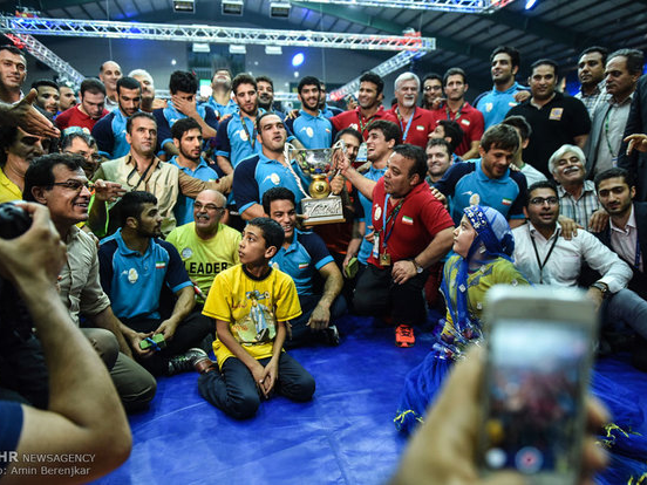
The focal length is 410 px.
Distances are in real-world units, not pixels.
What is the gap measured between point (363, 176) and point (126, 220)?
86.1 inches

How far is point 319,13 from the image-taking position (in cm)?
1530

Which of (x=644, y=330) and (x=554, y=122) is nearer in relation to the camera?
(x=644, y=330)

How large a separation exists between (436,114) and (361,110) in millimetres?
978

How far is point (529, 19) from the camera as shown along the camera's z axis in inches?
457

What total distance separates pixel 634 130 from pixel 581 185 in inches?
22.3

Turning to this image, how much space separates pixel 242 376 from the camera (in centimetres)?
249

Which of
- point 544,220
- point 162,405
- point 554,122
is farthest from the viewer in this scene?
point 554,122

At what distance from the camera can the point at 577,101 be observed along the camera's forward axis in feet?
13.3

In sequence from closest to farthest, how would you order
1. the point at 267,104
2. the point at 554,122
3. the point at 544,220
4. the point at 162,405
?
1. the point at 162,405
2. the point at 544,220
3. the point at 554,122
4. the point at 267,104

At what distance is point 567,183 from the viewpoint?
354 cm

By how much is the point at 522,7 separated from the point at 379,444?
41.7ft

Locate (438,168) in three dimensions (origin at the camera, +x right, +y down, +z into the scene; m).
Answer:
(1.20, -0.77, 4.29)

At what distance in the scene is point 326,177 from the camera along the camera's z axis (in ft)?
12.2

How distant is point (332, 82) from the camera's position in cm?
1815

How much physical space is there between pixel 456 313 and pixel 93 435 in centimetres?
217

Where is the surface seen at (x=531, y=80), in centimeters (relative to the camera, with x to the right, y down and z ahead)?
(211, -165, 419)

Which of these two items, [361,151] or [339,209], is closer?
[339,209]

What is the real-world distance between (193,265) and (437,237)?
6.72ft

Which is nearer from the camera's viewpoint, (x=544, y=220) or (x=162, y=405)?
(x=162, y=405)

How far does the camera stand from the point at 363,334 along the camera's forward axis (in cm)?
373

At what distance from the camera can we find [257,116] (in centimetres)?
455

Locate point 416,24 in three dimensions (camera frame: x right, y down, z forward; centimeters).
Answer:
(314, -736, 1391)
